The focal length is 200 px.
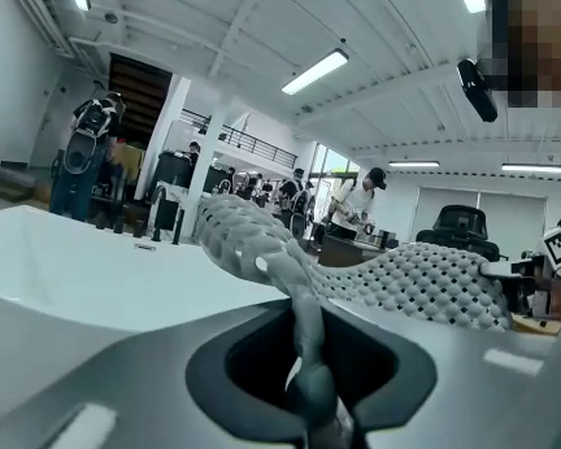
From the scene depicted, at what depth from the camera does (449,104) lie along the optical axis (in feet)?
6.98

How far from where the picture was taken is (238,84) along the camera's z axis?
312.3 cm

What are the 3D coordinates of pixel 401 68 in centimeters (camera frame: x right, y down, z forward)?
(165.4, -219.8, 192.4)

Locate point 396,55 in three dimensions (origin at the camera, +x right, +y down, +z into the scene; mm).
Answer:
(1465, -2220, 1739)

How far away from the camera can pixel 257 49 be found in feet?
8.52

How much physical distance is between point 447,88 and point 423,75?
1.495 ft

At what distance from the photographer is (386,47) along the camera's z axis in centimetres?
168.6

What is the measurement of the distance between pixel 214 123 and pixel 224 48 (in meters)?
1.29

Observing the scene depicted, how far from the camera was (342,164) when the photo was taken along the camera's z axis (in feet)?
13.83

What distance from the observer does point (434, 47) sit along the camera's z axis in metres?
1.32

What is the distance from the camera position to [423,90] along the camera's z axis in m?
2.14

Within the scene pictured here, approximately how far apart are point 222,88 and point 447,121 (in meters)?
4.22

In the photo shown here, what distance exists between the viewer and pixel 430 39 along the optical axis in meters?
1.25

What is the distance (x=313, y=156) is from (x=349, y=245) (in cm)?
326.4

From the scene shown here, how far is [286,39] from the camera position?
2179 millimetres

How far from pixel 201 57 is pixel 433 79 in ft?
12.62

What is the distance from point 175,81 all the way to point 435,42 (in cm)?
402.6

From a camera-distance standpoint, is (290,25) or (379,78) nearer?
(290,25)

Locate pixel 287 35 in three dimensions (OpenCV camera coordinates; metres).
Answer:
(0.013, -2.689, 2.089)
